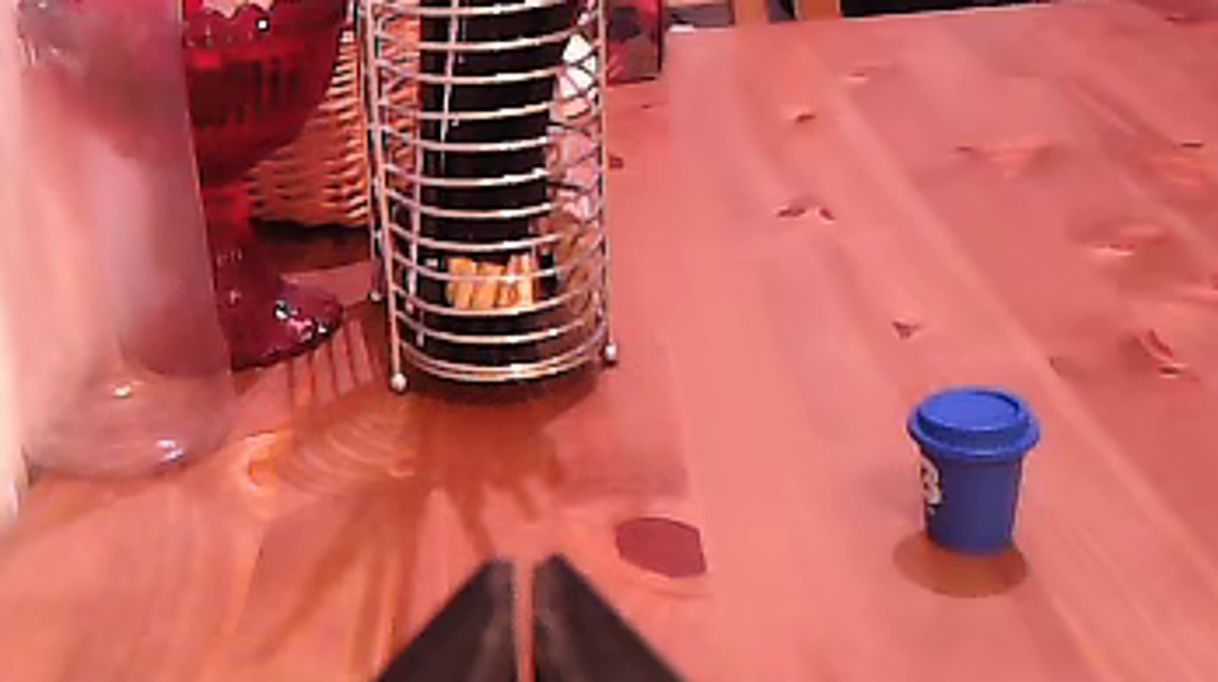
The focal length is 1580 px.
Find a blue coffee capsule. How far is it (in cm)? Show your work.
Location: (971, 466)
Edges: (973, 386), (973, 554)
Apparent span = 554 - 386 = 168 px
Real span ≈ 5.5 cm
Distance = focal length · real span / apparent span = 1580 · 5.5 / 168 = 51.7 cm
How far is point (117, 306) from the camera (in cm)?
54.9
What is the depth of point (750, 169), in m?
0.900
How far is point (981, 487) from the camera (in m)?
0.492
